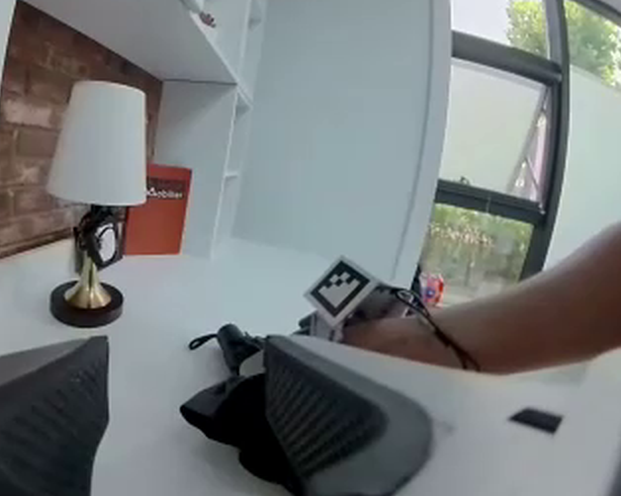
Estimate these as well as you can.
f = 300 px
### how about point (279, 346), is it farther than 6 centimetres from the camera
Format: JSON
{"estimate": true}

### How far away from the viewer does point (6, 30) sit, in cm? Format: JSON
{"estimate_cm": 8}

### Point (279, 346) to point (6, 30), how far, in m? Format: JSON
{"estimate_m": 0.22}

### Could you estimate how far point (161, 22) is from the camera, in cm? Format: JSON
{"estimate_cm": 35}

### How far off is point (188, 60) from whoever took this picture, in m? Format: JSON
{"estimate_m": 0.54}

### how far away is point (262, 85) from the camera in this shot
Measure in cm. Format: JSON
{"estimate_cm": 126}

